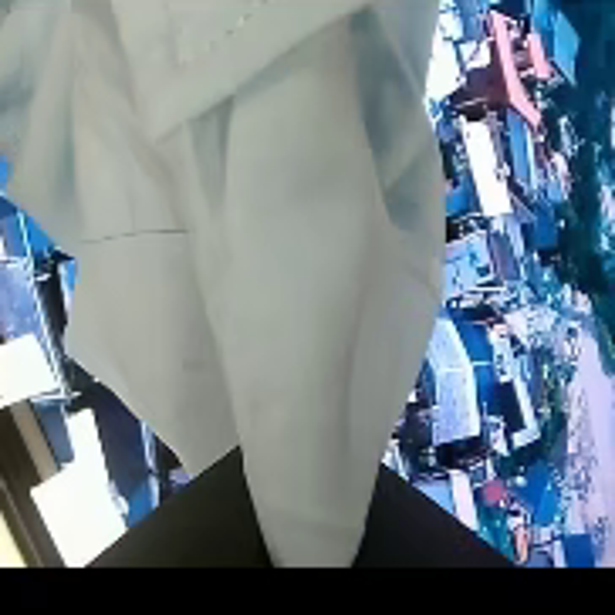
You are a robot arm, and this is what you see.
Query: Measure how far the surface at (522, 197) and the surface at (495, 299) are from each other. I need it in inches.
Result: 2.6 inches
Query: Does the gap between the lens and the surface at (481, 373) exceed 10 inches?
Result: yes
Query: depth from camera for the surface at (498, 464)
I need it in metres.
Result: 0.530 metres
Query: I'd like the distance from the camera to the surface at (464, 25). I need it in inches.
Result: 19.2 inches
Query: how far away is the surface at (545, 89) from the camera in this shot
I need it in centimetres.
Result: 50.0 centimetres
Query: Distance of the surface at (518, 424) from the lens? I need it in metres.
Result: 0.528 metres
